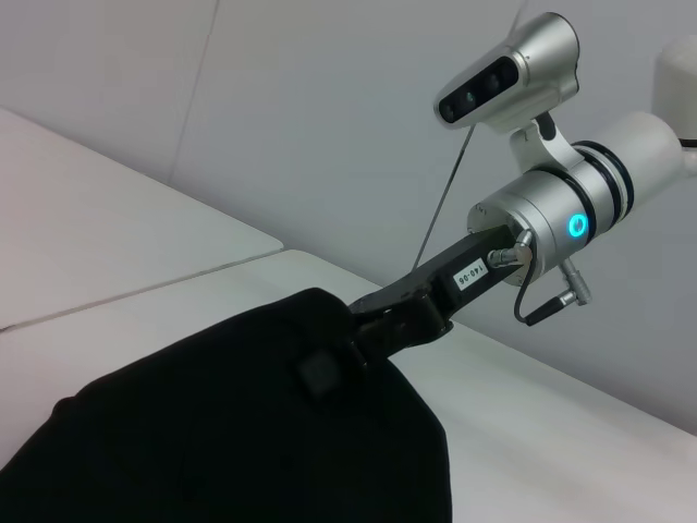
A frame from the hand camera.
In this image, pixel column 476, row 427 is behind pixel column 98, row 368 by roughly 125 millimetres.
From where the picture was taken, pixel column 581, row 485 is about 551 millimetres away.
In this image, the depth of pixel column 164, row 211 is roughly 839 millimetres.
The picture puts pixel column 585, row 412 at a depth of 710 millimetres.
In this image, the depth of pixel column 614, row 410 is roughly 749 millimetres.
Along the camera's viewing axis, pixel column 648, row 99 is 756 millimetres out.
